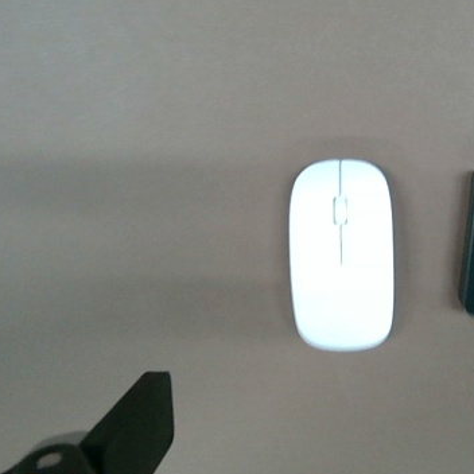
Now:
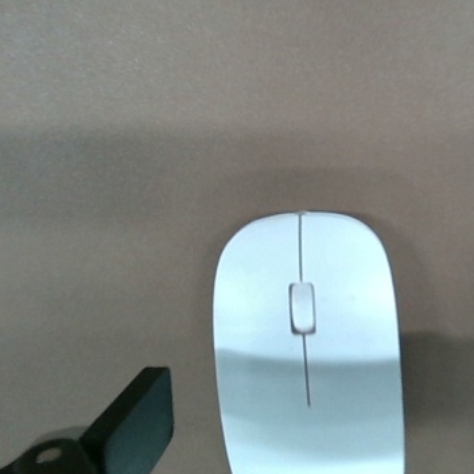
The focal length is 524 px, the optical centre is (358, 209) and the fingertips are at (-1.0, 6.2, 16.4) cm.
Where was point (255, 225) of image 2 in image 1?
[314, 165]
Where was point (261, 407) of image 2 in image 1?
[315, 266]
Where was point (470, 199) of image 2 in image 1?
[435, 157]
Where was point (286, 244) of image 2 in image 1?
[332, 176]
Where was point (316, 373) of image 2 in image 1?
[346, 247]
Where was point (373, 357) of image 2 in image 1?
[378, 240]
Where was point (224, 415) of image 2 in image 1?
[293, 271]
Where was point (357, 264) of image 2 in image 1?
[371, 188]
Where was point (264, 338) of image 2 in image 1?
[318, 227]
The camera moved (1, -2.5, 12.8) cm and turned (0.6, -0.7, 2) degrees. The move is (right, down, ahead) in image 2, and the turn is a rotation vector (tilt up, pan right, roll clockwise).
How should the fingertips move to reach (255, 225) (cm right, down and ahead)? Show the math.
Match in image 1: (314, 165)
Lens distortion: small
Corrected for the turn = (314, 165) rotated by (-0.6, 0.7, -2) degrees = (319, 172)
Parallax in x = 319 - 255 = 64 px
Pixels from centre = 319 - 358 = -39 px
Depth = (focal length × move right - pixels from centre × move ahead) / parallax = (524 × 1 - (-39) × 12.8) / 64 = (524 - (-499.2)) / 64 = 1023.2 / 64 = 16.0 cm
Right of the camera = (x - centre x) × depth / focal length = (255 - 358) × 16.0 / 524 = -3.1 cm
Down from the camera = (y - centre y) × depth / focal length = (225 - 209) × 16.0 / 524 = 0.5 cm
Offset = (right, down, depth) - fingertips = (-3.1, 0.5, 16.0) - (-1.0, 6.2, 16.4) = (-2.1, -5.7, -0.4) cm
Would closing now pinch that exact spot? no
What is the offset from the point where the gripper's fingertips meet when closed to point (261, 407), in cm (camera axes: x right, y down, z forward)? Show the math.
Match in image 1: (315, 266)
Lens distortion: small
Corrected for the turn = (315, 266) rotated by (-0.6, 0.7, -2) degrees = (324, 273)
Parallax in y = 273 - 407 = -134 px
Pixels from centre = 273 - 209 = 64 px
Depth = (focal length × move down - pixels from centre × move ahead) / parallax = (524 × (-2.5) - 64 × 12.8) / (-134) = (-1310 - 819.2) / (-134) = -2129.2 / (-134) = 15.9 cm
Right of the camera = (x - centre x) × depth / focal length = (261 - 358) × 15.9 / 524 = -2.9 cm
Down from the camera = (y - centre y) × depth / focal length = (407 - 209) × 15.9 / 524 = 6.0 cm
Offset = (right, down, depth) - fingertips = (-2.9, 6.0, 15.9) - (-1.0, 6.2, 16.4) = (-1.9, -0.2, -0.5) cm
Would closing now pinch that exact spot? yes
